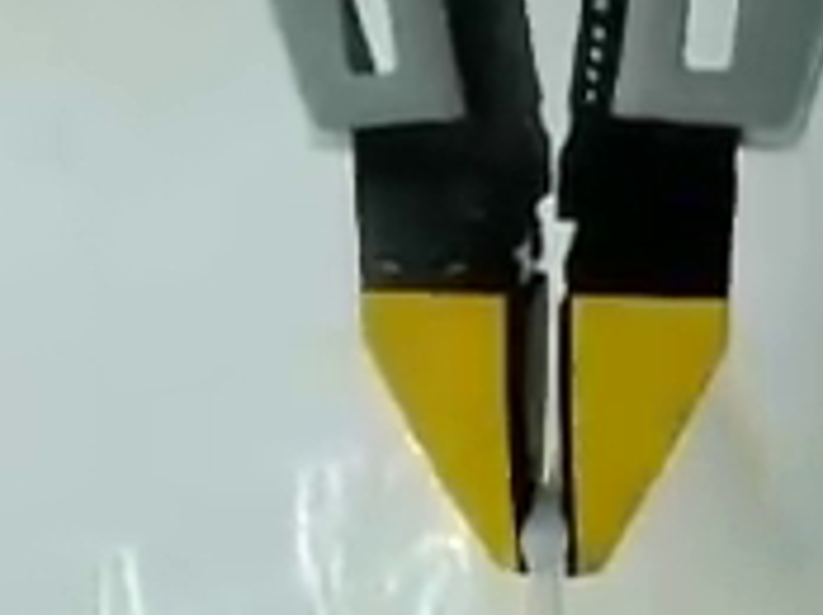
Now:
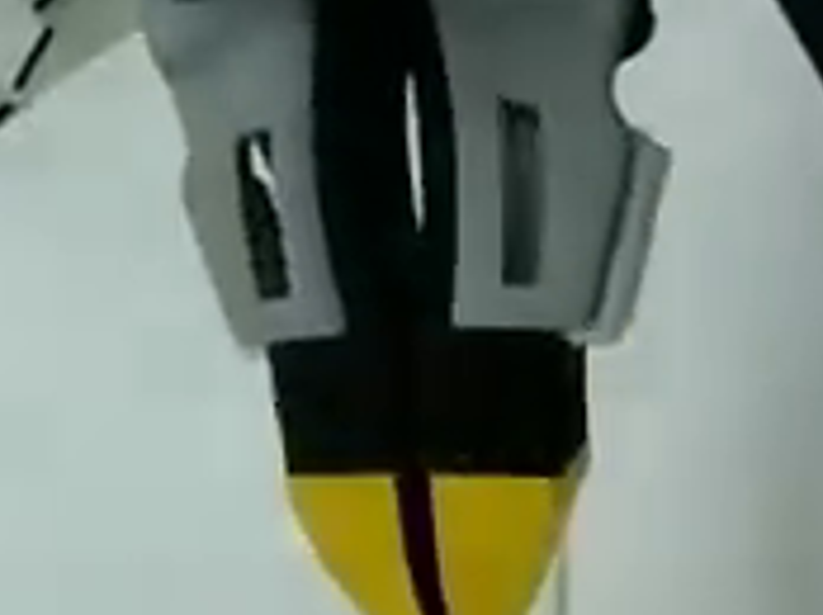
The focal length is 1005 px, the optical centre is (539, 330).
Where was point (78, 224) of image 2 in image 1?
[68, 78]
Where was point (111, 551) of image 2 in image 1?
[83, 406]
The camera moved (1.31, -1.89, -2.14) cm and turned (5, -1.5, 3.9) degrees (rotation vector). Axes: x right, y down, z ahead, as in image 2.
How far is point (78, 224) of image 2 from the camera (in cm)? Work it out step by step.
Match in image 1: (68, 78)
Lens distortion: too large to triangulate
Depth: about 62.1 cm
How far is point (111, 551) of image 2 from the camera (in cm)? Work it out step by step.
Match in image 1: (83, 406)
Lens distortion: too large to triangulate
Depth: about 38.9 cm
